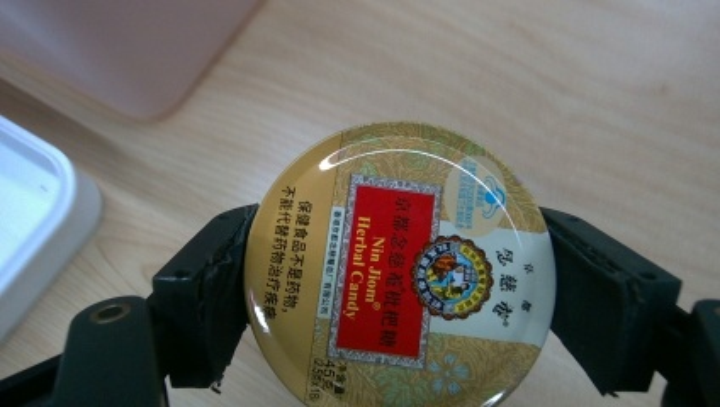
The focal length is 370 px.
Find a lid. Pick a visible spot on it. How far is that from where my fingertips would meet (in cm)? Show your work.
Where the fingertips would meet: pixel (388, 231), depth ≈ 11.2 cm
Lid: pixel (401, 265), depth ≈ 7.6 cm
Ahead = object depth - fingertip depth = 7.6 - 11.2 = -3.6 cm
Right of the fingertips ≈ 0.0 cm
Down from the fingertips ≈ 0.4 cm
Straight-line distance = sqrt(ahead^2 + right^2 + down^2) = sqrt((-3.6)^2 + 0.0^2 + 0.4^2) = 3.6 cm
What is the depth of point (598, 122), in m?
0.206
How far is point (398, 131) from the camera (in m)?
0.081
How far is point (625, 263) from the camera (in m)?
0.067
